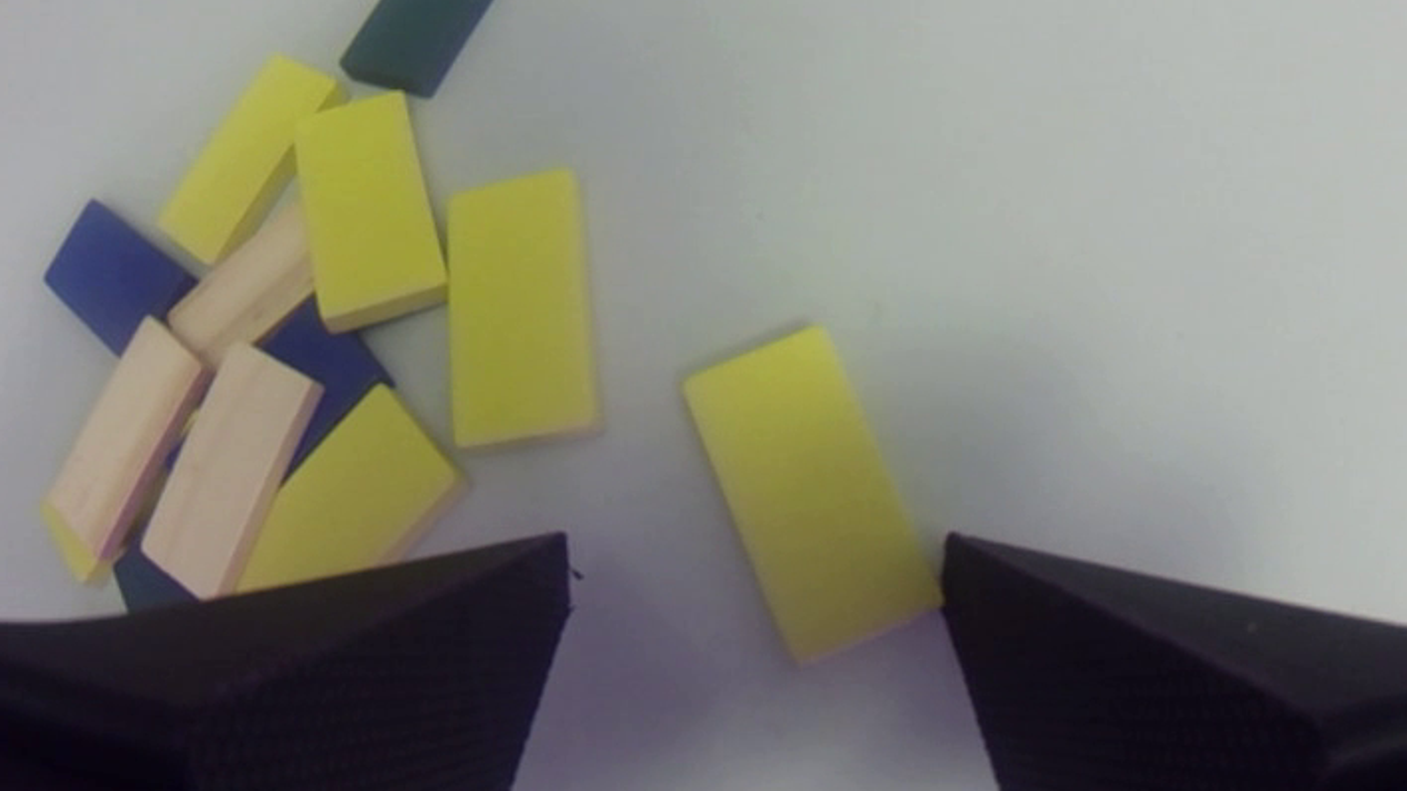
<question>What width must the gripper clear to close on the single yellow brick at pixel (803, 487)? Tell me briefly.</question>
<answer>Maybe 2.1 cm.</answer>
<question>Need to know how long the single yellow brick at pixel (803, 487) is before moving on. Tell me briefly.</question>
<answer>4.1 cm.</answer>
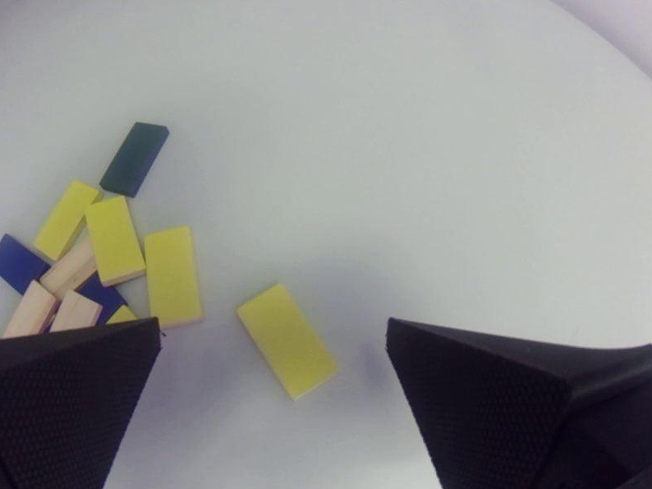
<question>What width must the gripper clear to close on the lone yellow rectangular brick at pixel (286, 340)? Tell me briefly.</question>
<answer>Maybe 2.2 cm.</answer>
